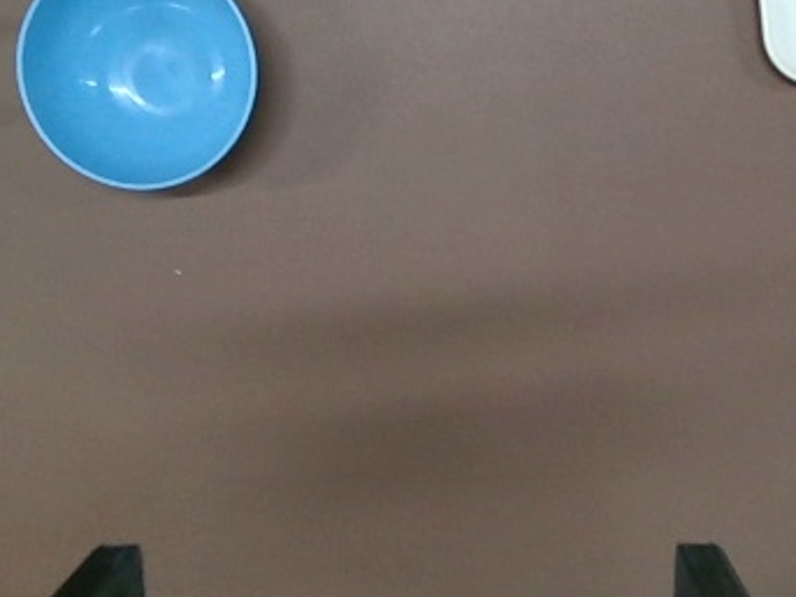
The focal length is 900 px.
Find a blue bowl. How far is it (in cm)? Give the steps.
Pixel: (133, 45)
Edge pixels: (17, 68), (256, 68)
Size in the image = 256 - 17 = 239 px
Physical size ~ 13.6 cm
Depth = focal length * physical size / size in the image = 900 * 13.6 / 239 = 51.2 cm
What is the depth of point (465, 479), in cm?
58.9
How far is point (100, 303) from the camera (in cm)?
57.5
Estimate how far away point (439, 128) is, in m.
0.56
